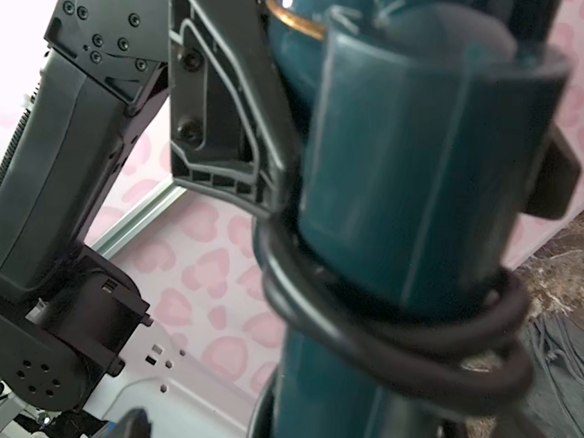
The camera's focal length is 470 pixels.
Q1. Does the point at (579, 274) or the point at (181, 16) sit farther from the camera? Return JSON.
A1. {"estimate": "point at (579, 274)"}

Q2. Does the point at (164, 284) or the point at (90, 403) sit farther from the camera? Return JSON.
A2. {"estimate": "point at (164, 284)"}

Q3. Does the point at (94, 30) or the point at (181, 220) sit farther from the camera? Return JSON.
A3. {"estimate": "point at (181, 220)"}

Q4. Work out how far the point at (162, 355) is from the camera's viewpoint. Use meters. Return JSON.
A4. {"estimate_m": 0.379}

